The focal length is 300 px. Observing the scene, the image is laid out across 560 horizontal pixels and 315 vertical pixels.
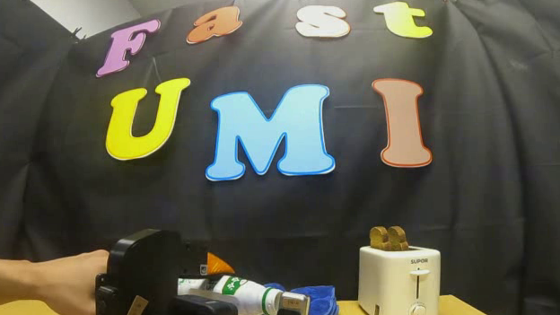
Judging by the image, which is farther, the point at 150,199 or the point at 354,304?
the point at 150,199

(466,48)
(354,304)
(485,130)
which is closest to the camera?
(354,304)

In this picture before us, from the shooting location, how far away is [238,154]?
2.673 ft

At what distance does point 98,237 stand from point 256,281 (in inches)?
22.01

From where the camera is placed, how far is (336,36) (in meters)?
0.950

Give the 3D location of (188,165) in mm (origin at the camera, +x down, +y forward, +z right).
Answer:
(18, 825, -270)

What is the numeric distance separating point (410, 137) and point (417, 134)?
1.13 inches

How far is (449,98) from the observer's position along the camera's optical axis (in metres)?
0.790

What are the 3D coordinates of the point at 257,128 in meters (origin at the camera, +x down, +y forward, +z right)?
(-0.097, 0.834, -0.066)

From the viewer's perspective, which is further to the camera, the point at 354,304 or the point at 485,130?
the point at 485,130

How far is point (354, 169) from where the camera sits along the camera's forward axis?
0.759 meters

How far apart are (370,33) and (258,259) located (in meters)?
0.957

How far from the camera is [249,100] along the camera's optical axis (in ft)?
2.869

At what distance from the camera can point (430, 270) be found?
43.0 centimetres

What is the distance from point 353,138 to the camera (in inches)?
30.99

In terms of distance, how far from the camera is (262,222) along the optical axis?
748 mm

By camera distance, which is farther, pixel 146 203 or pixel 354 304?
pixel 146 203

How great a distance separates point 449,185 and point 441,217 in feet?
0.360

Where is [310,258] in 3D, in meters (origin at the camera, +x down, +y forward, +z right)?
(0.302, 0.706, 0.082)

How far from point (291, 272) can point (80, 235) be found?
73.9cm

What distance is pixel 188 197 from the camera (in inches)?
31.33

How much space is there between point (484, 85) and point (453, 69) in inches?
4.96

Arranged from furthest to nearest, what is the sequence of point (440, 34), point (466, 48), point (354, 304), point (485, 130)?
point (440, 34)
point (466, 48)
point (485, 130)
point (354, 304)
